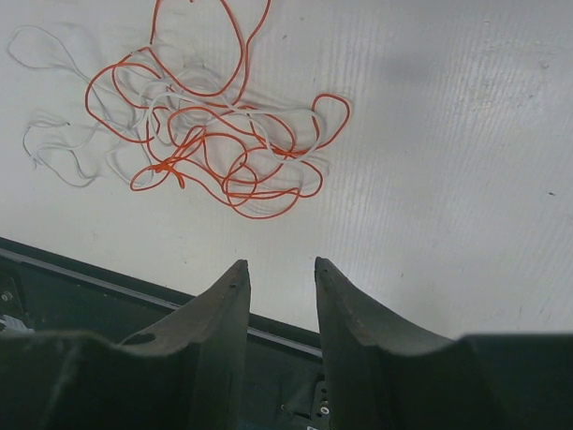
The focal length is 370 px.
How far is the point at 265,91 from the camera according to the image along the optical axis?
10.96 inches

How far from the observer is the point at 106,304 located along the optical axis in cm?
43.9

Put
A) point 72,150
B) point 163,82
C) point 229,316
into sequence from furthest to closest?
point 72,150, point 163,82, point 229,316

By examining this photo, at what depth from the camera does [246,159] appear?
0.306 meters

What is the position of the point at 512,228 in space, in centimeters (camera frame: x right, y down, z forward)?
(16.4, 1.0, 26.3)

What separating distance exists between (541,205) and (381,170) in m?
0.111

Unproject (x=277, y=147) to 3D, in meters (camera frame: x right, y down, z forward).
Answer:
(-0.007, -0.054, 0.293)

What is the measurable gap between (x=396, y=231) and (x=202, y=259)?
0.624 ft

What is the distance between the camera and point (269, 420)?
1.412 feet

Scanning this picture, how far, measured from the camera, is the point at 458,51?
231 millimetres

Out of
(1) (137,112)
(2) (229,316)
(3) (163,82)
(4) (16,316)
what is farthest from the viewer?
(4) (16,316)

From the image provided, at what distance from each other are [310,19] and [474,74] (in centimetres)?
11.4

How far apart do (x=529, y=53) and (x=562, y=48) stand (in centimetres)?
1.6

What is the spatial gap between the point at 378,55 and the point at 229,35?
0.109 meters

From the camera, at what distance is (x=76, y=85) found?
329mm

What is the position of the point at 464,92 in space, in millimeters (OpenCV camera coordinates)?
(116, -80, 239)

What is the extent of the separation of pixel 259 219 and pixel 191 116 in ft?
0.343

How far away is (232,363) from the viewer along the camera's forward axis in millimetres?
107

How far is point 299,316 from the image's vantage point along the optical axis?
0.357m

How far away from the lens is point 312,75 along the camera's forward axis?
264mm

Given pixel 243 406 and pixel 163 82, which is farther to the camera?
pixel 243 406

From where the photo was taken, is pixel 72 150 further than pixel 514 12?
Yes

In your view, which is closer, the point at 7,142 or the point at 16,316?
the point at 7,142
